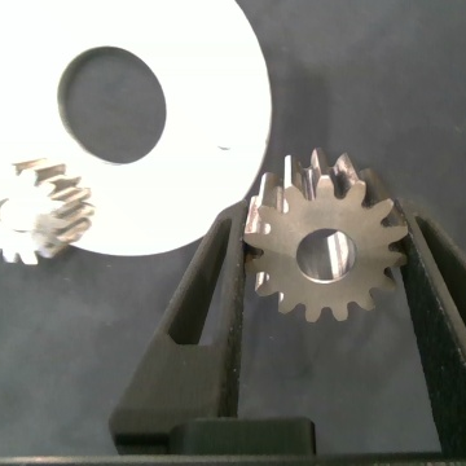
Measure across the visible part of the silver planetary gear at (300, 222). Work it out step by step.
Actual size ≈ 4.0 cm
Endpoints: (261, 182), (369, 293)
Apparent size = sqrt((369 - 261)^2 + (293 - 182)^2) = 155 px
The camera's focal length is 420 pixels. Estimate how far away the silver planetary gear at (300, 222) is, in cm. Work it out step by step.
Distance from the camera = focal length * actual size / apparent size = 420 * 4.0 / 155 = 10.8 cm
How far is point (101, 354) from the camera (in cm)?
22.8
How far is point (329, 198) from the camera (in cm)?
9.8
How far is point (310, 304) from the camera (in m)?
0.11
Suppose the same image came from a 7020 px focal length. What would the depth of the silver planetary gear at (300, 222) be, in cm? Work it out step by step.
Distance from the camera = focal length * actual size / apparent size = 7020 * 4.0 / 155 = 181.2 cm
